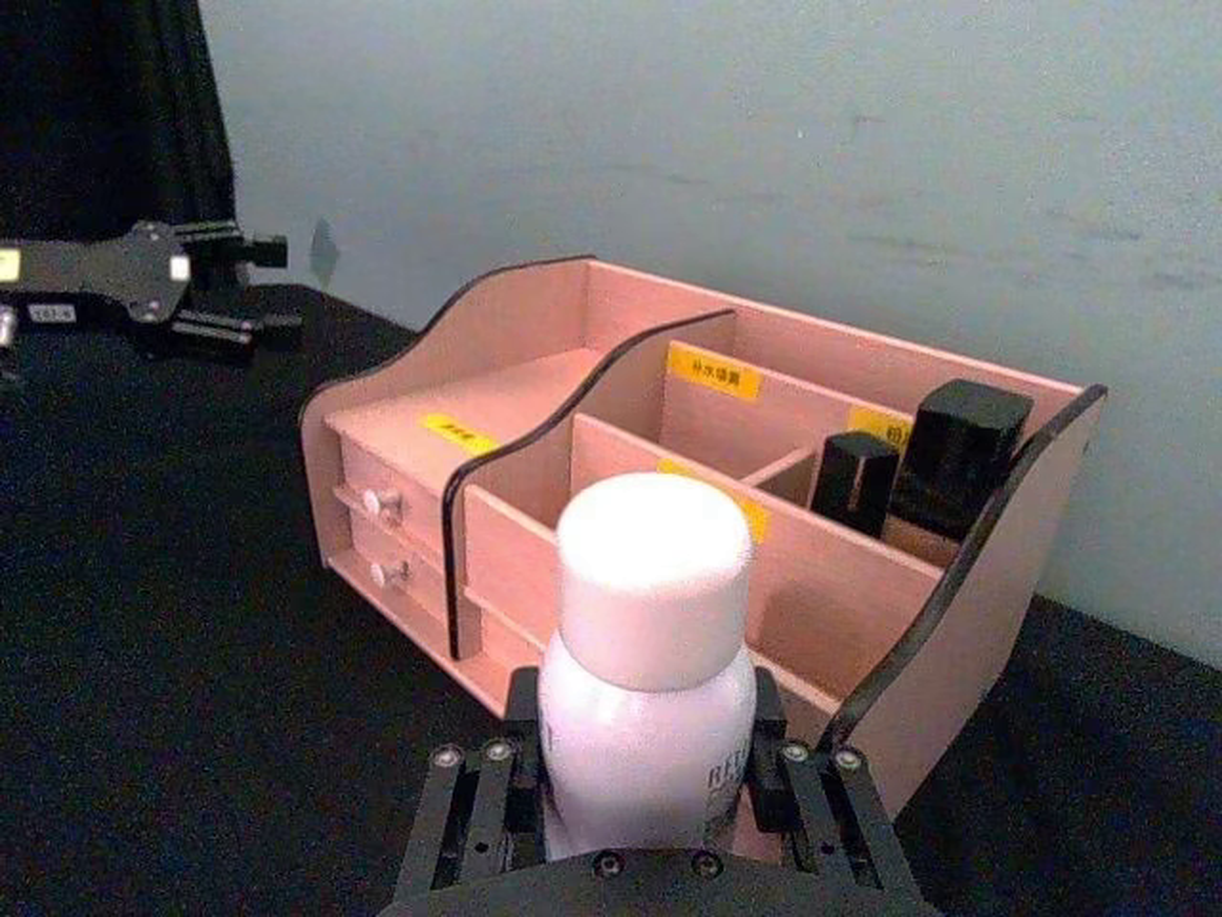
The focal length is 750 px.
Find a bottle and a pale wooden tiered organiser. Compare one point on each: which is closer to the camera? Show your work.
Bottle: pixel (646, 677), depth ≈ 12.3 cm
Pale wooden tiered organiser: pixel (850, 644), depth ≈ 25.0 cm
Compare the depths: 12.3 < 25.0
Closer to the camera: bottle
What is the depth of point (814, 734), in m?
0.195
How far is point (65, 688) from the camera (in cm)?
30.5
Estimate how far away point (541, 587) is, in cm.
26.9
